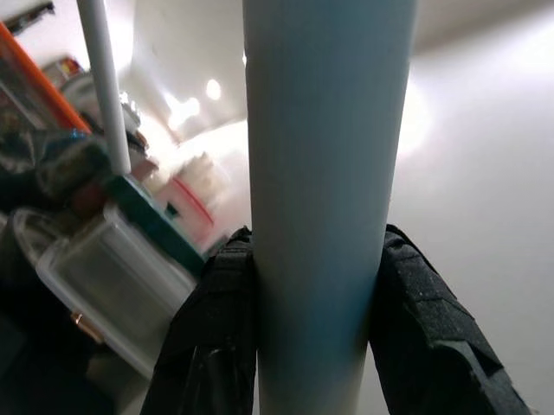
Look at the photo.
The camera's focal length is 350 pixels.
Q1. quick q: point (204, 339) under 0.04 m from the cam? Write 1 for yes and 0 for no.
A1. 0

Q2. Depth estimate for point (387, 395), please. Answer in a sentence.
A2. I'd say 0.075 m.

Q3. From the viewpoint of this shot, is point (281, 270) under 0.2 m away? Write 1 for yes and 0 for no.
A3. 1

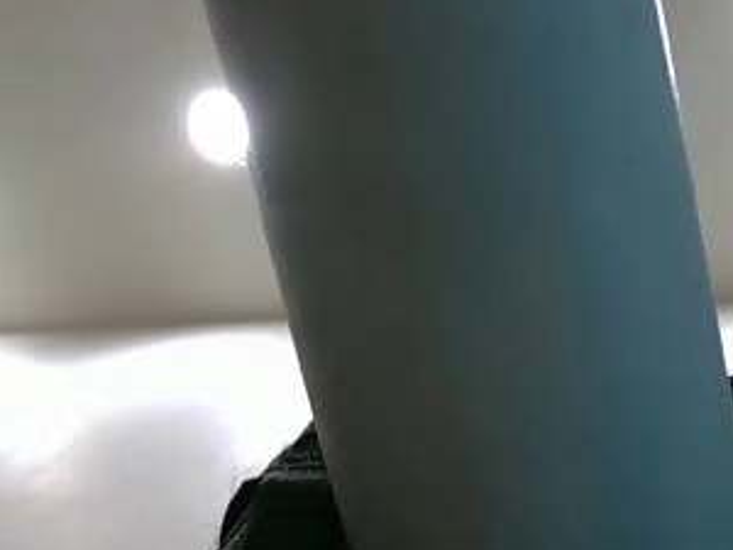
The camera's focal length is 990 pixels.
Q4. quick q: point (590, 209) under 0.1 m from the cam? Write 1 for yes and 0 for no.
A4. 1

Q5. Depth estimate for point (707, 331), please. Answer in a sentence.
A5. I'd say 0.065 m.

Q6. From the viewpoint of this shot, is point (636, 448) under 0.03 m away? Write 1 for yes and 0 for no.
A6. 0

